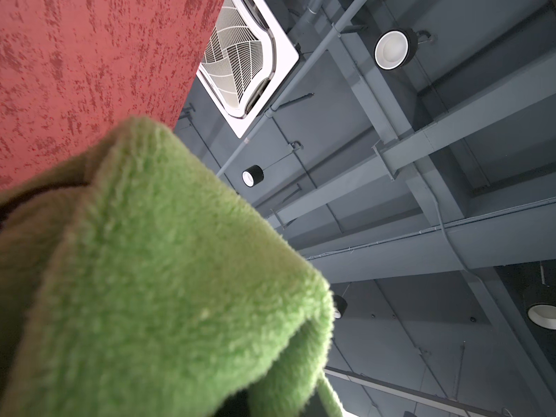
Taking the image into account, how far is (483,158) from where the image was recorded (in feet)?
6.104

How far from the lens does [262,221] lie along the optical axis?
74 mm

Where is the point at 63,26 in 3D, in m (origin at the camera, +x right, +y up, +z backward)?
(-0.256, 0.203, -0.269)

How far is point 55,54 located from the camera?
29.1 centimetres

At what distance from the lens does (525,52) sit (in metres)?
1.524

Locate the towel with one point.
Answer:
[163, 271]

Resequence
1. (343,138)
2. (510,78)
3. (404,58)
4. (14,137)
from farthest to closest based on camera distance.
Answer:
(343,138), (510,78), (404,58), (14,137)

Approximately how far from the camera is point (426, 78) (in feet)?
6.148

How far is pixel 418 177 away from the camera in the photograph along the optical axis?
1.743 meters

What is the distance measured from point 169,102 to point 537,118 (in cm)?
226.5

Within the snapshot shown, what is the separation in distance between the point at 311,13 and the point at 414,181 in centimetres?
131.4

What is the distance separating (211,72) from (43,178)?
2297mm

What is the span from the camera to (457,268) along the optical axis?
5.902 ft

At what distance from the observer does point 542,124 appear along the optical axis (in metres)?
1.597

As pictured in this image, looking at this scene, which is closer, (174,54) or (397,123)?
(174,54)

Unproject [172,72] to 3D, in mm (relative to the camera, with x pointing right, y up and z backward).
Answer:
(-211, 253, -456)

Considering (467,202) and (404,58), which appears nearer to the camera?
(404,58)

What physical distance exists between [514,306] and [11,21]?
8.788ft
